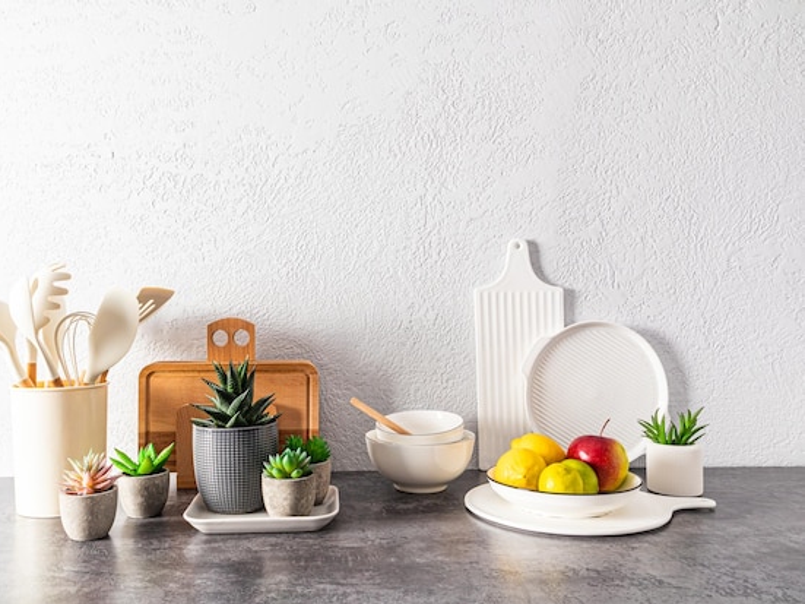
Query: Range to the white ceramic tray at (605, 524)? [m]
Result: Its depth is about 1.590 meters.
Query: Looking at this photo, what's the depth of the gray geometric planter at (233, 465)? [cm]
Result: Roughly 161.6 centimeters from the viewpoint.
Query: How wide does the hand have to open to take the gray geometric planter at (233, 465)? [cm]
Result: Close to 11.6 centimeters.
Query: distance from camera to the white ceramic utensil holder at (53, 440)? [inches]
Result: The depth is 66.2 inches.
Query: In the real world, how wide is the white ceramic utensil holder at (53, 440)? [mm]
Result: Probably around 132 millimeters.
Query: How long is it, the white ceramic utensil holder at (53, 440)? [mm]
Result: Roughly 191 millimeters.
